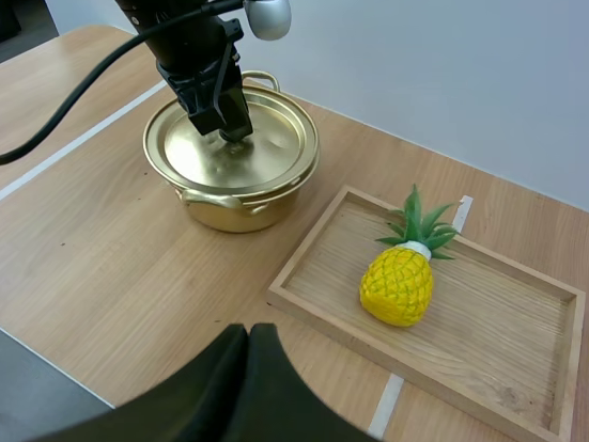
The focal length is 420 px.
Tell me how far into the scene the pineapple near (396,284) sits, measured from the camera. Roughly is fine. 33 cm
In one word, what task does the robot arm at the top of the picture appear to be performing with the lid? Grasping
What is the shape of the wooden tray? The wooden tray is rectangular.
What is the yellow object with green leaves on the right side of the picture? A toy pineapple
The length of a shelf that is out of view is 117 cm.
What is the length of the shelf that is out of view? The shelf that is out of view is 117 cm long.
